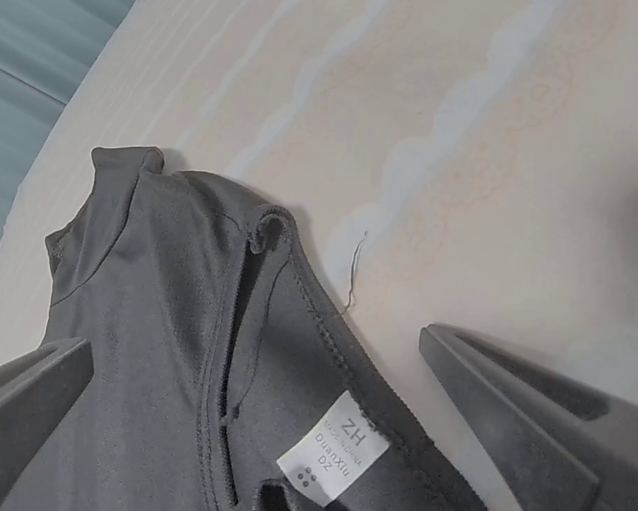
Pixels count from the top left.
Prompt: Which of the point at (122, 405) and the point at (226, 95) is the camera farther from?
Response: point at (226, 95)

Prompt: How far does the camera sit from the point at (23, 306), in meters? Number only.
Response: 0.405

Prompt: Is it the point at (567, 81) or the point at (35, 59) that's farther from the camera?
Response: point at (35, 59)

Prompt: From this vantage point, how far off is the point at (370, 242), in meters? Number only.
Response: 0.120

